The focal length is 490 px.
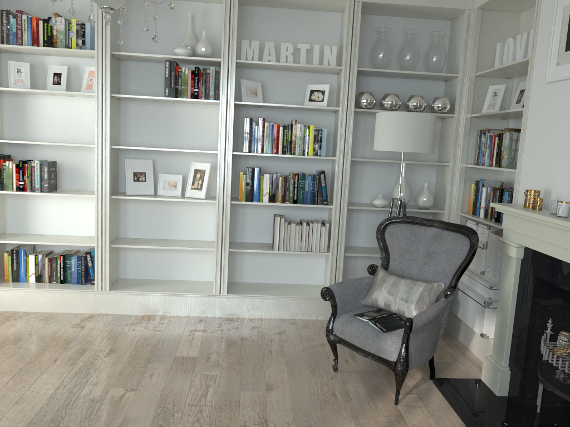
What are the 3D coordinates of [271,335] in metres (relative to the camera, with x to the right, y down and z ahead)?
(-0.10, 0.95, 3.84)

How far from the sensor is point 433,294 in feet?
10.1

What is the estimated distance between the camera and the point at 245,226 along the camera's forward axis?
14.7 feet

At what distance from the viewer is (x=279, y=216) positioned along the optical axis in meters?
4.31

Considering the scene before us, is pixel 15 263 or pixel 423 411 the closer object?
pixel 423 411

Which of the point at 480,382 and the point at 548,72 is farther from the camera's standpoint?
the point at 480,382

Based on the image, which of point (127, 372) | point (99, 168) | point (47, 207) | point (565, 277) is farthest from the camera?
point (47, 207)

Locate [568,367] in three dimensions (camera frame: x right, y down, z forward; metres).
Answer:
(1.40, 0.76, 2.44)

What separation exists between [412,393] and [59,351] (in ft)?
7.70

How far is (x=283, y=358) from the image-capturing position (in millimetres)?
3441

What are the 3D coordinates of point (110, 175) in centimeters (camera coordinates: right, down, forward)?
(-141, -30, 399)

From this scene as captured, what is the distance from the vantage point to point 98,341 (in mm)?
3563

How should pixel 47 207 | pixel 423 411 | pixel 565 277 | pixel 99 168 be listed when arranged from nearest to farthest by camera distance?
pixel 565 277 < pixel 423 411 < pixel 99 168 < pixel 47 207

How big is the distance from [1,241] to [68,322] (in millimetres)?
881

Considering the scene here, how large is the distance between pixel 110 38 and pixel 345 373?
120 inches

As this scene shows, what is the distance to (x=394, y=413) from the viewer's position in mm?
2793

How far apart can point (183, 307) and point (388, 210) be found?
202cm

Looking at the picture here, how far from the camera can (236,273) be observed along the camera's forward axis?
4534mm

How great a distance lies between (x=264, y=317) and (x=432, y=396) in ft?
5.32

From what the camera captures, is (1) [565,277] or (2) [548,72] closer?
(1) [565,277]

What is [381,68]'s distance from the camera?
4.17 meters

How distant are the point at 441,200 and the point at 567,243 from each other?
78.1 inches

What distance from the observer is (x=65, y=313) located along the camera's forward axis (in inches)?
160
